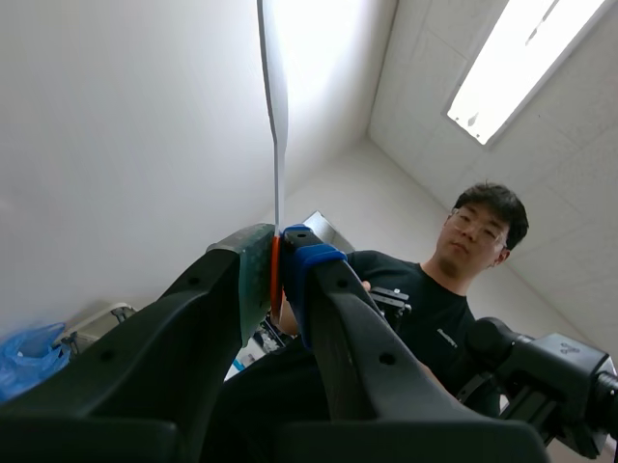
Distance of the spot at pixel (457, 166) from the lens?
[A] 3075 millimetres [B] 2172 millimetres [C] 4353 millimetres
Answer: [B]
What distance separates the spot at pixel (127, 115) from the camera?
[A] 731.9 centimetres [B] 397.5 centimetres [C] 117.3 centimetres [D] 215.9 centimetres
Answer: [C]
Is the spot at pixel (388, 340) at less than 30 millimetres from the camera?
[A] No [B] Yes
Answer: [A]
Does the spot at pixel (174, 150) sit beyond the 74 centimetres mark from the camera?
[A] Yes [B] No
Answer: [A]
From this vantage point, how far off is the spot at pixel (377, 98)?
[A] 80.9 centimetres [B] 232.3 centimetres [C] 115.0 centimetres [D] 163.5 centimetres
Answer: [B]
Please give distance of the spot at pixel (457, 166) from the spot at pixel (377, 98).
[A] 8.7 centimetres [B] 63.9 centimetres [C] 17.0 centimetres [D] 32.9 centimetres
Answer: [B]
